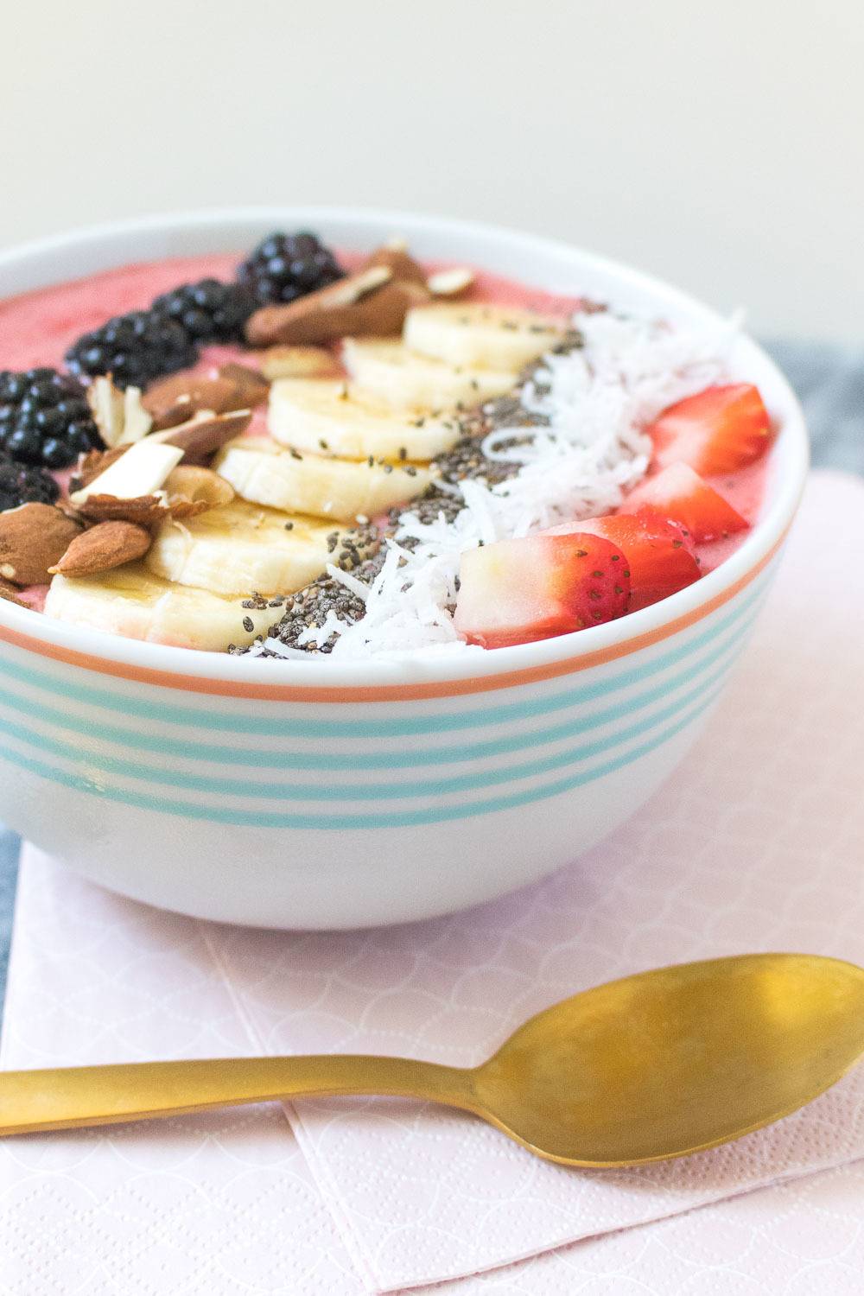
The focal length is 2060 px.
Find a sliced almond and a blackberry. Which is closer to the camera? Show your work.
Sliced almond: at (132, 472), depth ≈ 32.6 cm
Blackberry: at (134, 349), depth ≈ 37.3 cm
Depths: 32.6 < 37.3
Answer: sliced almond
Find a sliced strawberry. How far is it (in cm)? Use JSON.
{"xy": [539, 588], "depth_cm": 29.7}
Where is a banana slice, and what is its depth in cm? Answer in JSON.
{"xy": [155, 609], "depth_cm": 29.9}
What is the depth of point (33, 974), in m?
0.316
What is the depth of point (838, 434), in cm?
50.2
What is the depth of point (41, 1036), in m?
0.306
